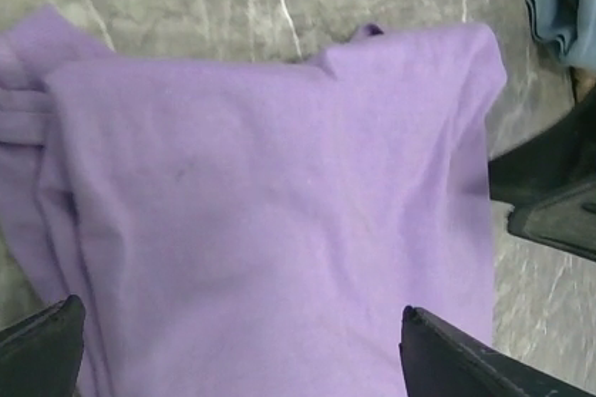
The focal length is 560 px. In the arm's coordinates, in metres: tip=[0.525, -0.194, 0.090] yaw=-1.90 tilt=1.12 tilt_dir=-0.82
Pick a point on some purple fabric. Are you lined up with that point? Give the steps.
Purple fabric: at (246, 218)
Spot straight below the gripper: (143, 305)
Gap right in the picture ≈ 0.044 m
Gap up in the picture ≈ 0.032 m
Picture right, in the arm's axes = (cos(yaw), sin(yaw)) = (cos(-1.90), sin(-1.90)) = (-0.323, -0.946)
Picture up, in the arm's axes = (-sin(yaw), cos(yaw)) = (0.946, -0.323)
Move = gap right × picture right + gap up × picture up = 0.044 × (-0.323, -0.946) + 0.032 × (0.946, -0.323) = (0.016, -0.052) m
Goal = tip + move = (0.525, -0.194) + (0.016, -0.052) = (0.541, -0.246) m
Length of the move = √(0.016² + (-0.052)²) = 0.054 m
Lined up (within 0.02 m)? 0.054 ≥ 0.02, so no
